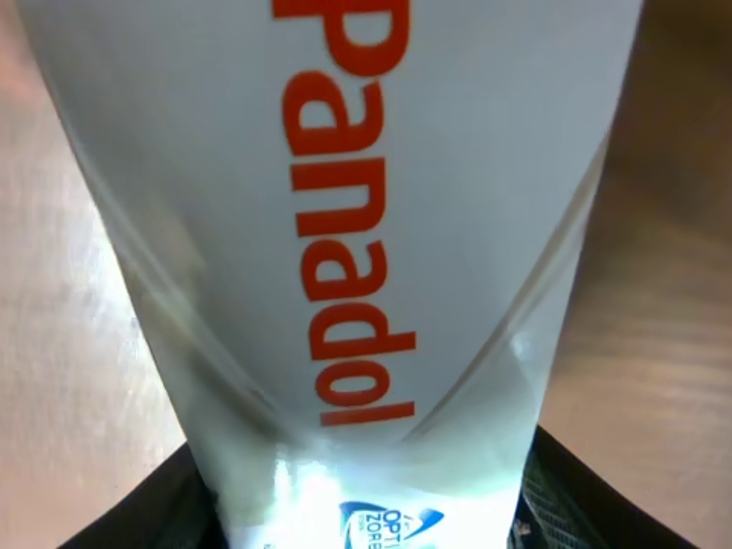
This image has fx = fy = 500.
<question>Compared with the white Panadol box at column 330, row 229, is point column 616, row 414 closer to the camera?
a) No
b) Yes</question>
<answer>a</answer>
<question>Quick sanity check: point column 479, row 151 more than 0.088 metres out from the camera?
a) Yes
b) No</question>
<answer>b</answer>
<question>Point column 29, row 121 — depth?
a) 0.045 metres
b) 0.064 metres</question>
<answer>b</answer>
